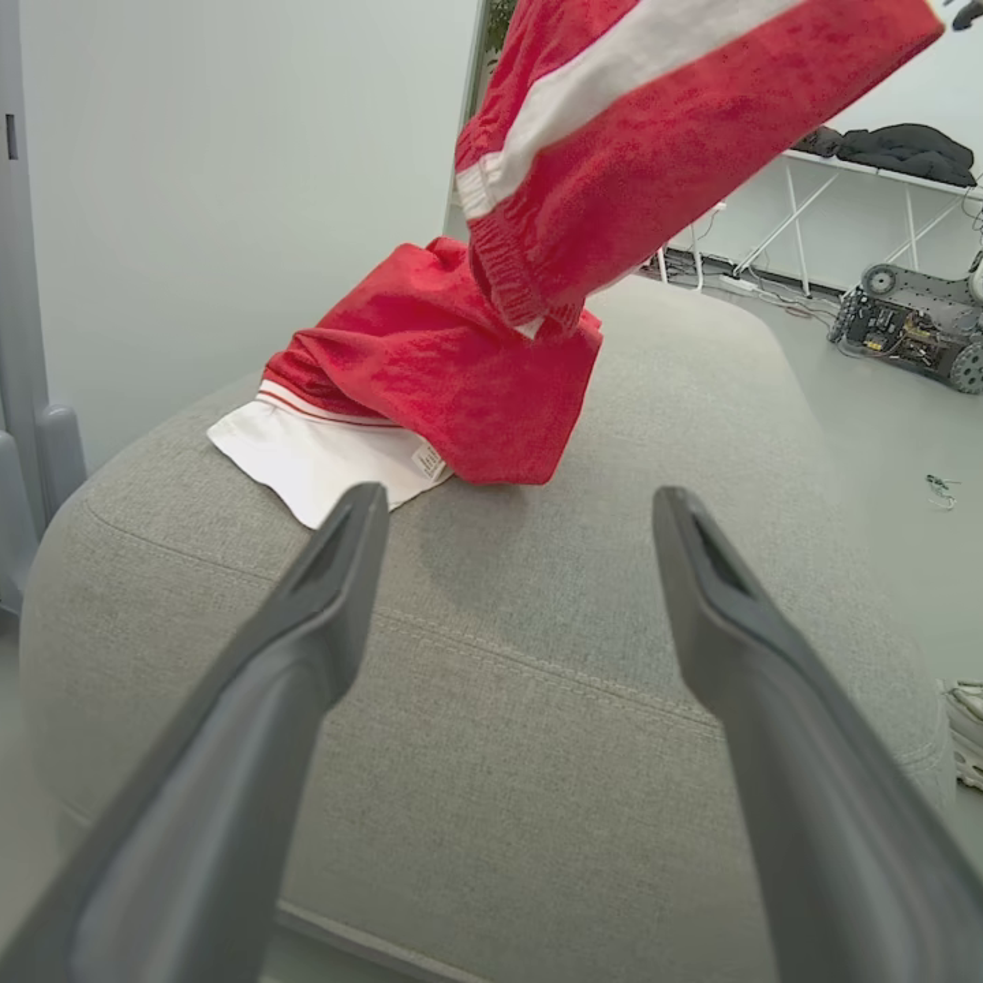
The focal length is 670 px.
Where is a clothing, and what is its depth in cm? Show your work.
Position in the image: (908, 148)
Endpoints: (845, 133), (973, 163)
Size in pixels = √((973 - 845)² + (163 - 133)²) = 131 px
Actual size ≈ 61.5 cm
Distance = focal length · actual size / size in pixels = 670 · 61.5 / 131 = 314.5 cm
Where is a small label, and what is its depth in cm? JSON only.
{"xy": [428, 459], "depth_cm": 41.4}
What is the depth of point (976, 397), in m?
2.525
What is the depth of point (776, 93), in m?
0.194
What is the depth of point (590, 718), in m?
0.319
